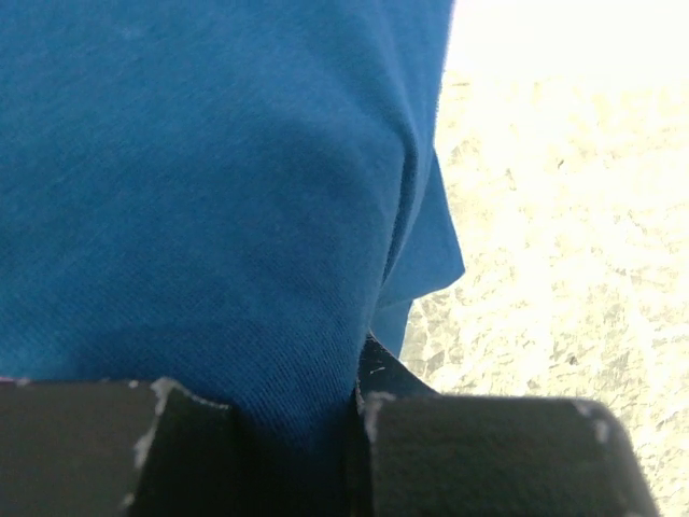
Would the spot at (558, 282) be more than 0.9 m from the camera in this shot?
(A) No (B) Yes

(A)

Find out if the spot at (684, 289) is farther than 0.3 m from the camera
(A) No (B) Yes

(B)

Where along the depth axis is the spot at (553, 56), counting from the camera?
(A) 0.392 m (B) 0.657 m

(A)

If I'm looking through this camera, how far away is the spot at (531, 238)?
(A) 0.407 m (B) 0.801 m (C) 0.206 m

(A)

What distance is the spot at (446, 320) from the camera at?
(A) 0.389 m (B) 0.140 m (C) 0.233 m

(A)

How far is the spot at (646, 22) from me, looking through this camera?
(A) 2.876 m (B) 0.363 m (C) 1.443 m (D) 0.724 m

(B)

How far does the camera sit from the spot at (580, 234)?
(A) 0.418 m (B) 0.195 m

(A)

